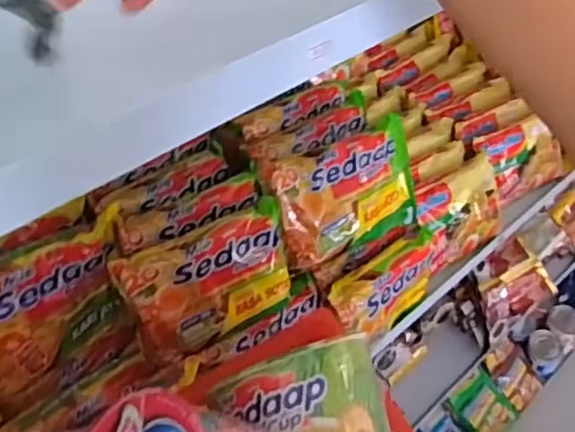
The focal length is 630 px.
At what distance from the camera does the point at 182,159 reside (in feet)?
1.890

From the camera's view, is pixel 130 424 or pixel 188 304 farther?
pixel 188 304

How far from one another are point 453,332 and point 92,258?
716 mm

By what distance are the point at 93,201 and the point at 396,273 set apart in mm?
273

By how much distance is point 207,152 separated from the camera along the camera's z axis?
0.574 m

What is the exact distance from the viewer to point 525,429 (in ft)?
5.171

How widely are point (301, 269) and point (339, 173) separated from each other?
0.091 m

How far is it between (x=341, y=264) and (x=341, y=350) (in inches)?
7.12

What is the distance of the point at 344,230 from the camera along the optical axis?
57.4 centimetres

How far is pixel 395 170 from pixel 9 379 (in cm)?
36.0

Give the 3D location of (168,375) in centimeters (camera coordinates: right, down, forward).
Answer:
(-9.2, 12.0, 52.9)

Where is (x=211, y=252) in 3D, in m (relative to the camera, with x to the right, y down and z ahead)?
(-0.058, 0.025, 0.506)

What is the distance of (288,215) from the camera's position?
551 millimetres

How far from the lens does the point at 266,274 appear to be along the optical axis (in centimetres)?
54.1

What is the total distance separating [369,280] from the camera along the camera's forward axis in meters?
0.582

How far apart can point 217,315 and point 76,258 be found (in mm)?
119

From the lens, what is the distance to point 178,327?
1.703 feet

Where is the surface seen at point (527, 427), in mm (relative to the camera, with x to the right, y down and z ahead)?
(570, 486, 1573)

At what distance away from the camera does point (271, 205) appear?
53.0 cm
